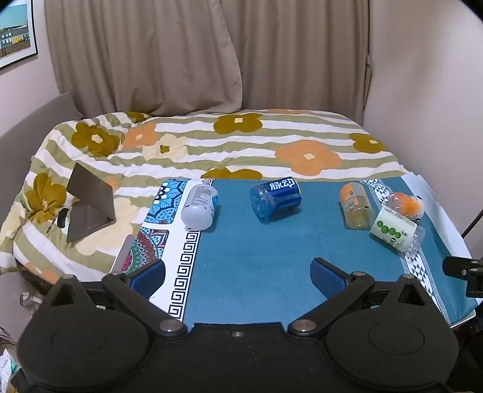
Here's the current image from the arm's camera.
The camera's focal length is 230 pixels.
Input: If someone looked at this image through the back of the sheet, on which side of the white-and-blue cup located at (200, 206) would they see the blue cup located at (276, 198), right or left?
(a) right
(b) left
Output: b
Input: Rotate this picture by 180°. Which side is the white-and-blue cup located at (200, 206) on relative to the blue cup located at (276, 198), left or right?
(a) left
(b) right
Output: b
